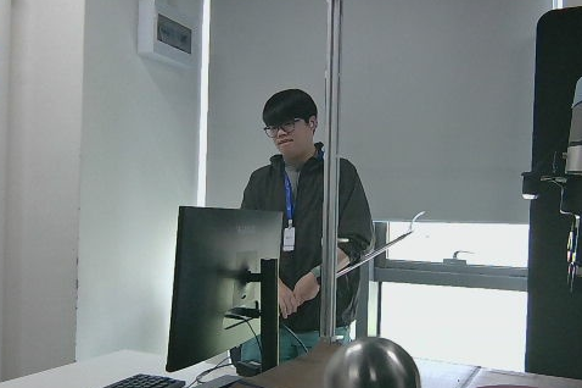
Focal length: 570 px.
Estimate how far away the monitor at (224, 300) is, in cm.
124.8
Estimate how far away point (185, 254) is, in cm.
108.2
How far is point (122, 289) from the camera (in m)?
2.462
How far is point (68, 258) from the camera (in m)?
2.248
